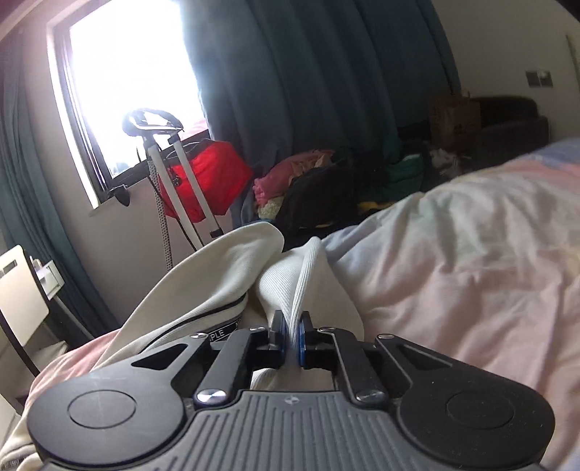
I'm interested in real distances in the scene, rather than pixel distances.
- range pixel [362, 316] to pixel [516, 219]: 0.24 m
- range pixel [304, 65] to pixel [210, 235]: 0.91 m
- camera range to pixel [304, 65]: 1.08 m
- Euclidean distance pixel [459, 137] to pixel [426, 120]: 0.34 m
